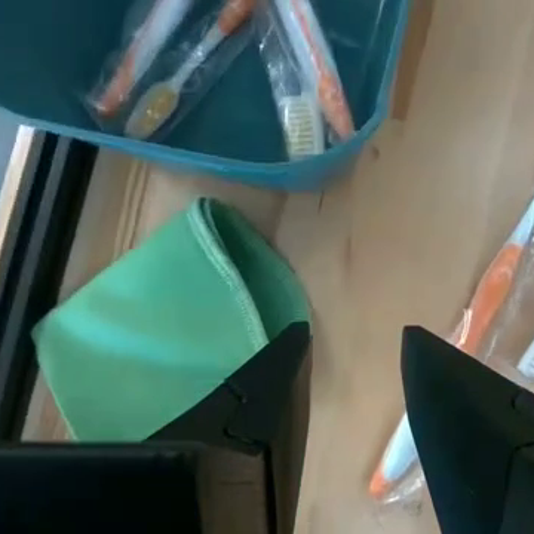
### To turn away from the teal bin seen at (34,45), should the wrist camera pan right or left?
right

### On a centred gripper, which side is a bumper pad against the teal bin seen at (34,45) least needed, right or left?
right

